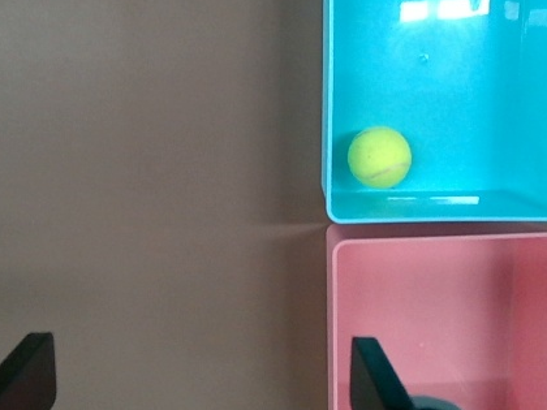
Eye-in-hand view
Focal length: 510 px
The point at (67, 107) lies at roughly 55.2 cm from the camera.
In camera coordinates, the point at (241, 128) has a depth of 56.7 cm.
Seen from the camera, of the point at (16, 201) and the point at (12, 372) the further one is the point at (16, 201).
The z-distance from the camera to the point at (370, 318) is 61.7 cm.
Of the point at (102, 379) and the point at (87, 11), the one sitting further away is the point at (102, 379).
